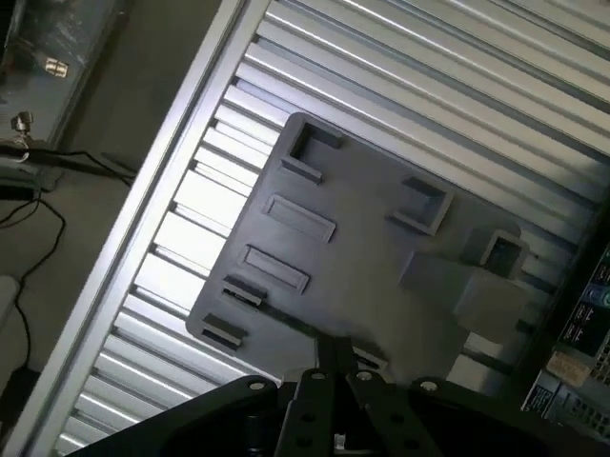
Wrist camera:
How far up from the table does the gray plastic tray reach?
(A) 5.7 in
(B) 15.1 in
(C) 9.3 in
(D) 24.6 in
A
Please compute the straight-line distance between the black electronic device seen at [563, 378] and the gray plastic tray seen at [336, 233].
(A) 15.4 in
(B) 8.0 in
B
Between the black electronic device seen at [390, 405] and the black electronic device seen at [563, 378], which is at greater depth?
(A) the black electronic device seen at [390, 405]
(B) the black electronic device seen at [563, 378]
B
